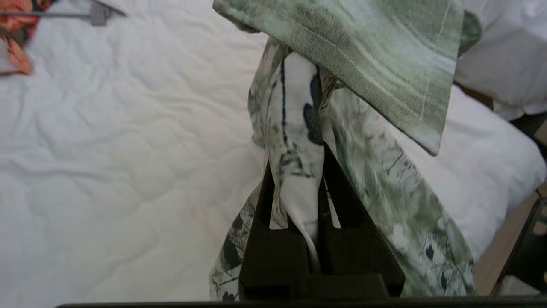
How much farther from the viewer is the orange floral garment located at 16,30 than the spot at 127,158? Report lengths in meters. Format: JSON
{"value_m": 0.123}
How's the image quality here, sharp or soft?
It's a bit soft and grainy, with fairly dim, muted lighting.
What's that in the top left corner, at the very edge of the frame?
orange patterned cloth
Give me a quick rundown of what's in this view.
A black gripper is holding a bunched-up piece of green and white patterned fabric above a white quilted bed. There's a white pillow on the right, and some orange patterned cloth with a thin grey bar beside it at the top left.
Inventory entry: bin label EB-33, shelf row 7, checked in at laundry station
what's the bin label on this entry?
The bin label is EB-33.
